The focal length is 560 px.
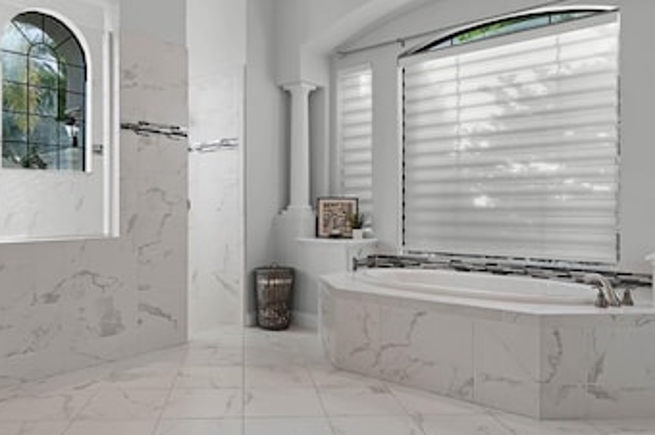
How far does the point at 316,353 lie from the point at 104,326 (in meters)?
1.45

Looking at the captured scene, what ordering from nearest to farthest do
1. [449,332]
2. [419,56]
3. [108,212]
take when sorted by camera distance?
[449,332] → [108,212] → [419,56]

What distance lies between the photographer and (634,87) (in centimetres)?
359

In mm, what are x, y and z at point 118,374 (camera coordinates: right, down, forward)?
(-1288, 960, 3312)

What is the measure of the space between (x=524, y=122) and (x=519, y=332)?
1.78m

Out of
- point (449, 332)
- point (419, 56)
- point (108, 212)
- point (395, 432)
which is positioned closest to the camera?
point (395, 432)

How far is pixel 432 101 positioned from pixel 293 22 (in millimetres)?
1392

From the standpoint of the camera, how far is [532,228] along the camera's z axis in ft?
13.3

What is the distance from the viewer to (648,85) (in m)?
3.55

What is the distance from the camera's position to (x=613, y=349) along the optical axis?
2845 millimetres

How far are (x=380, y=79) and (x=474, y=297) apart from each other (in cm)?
224

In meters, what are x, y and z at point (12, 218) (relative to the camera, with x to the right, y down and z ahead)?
(-2.06, 0.01, 3.45)

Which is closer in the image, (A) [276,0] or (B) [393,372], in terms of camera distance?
(B) [393,372]

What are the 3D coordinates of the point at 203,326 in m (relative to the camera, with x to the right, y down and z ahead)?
(-1.13, 0.97, 4.91)

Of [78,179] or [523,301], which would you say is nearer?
[523,301]

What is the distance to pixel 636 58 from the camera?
359 centimetres

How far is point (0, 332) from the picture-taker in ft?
9.83

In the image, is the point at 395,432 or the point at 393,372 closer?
the point at 395,432

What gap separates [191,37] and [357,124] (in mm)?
1714

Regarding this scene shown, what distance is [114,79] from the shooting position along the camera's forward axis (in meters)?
3.65

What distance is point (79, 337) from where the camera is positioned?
3405 mm

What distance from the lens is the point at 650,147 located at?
354cm

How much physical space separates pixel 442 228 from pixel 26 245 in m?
2.98
